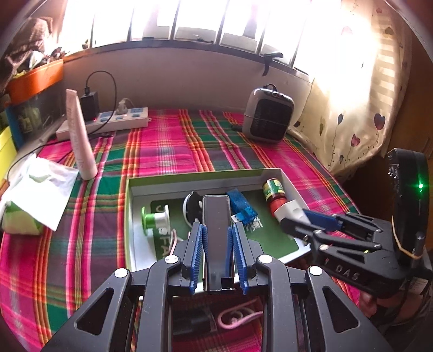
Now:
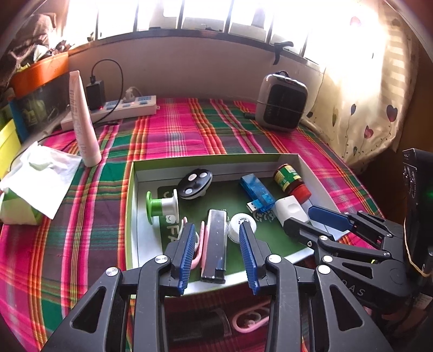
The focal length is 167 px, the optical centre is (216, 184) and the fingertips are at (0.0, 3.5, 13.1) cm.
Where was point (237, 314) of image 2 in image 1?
[222, 312]
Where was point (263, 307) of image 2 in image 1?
[244, 307]
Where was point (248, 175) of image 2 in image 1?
[232, 190]
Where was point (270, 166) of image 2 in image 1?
[254, 180]
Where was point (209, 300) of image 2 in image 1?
[198, 300]
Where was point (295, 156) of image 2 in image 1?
[278, 170]
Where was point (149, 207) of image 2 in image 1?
[144, 221]
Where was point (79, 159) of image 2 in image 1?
[76, 172]
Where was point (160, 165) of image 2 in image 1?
[153, 181]
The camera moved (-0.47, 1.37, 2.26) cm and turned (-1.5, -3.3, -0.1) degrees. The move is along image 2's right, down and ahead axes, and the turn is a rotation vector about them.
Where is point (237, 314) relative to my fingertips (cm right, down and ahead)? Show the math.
Match in image 1: (222, 312)
Lens distortion: too large to triangulate
Depth ~ 10.4 cm
Right of the camera ~ 1.7 cm
Down from the camera ~ 10.5 cm
Offset = (right, down, depth) - fingertips = (1.7, 10.5, 10.4) - (0.0, 3.5, 13.1) = (1.7, 7.0, -2.7) cm
If I closed now, would that point be between the fingertips? no
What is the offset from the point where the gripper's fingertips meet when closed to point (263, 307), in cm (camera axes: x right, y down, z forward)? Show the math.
Match in image 1: (244, 307)
Lens distortion: too large to triangulate
Depth ~ 11.1 cm
Right of the camera ~ 4.1 cm
Down from the camera ~ 10.6 cm
Offset = (right, down, depth) - fingertips = (4.1, 10.6, 11.1) - (0.0, 3.5, 13.1) = (4.1, 7.1, -2.0) cm
If I closed now, would that point be between the fingertips? no
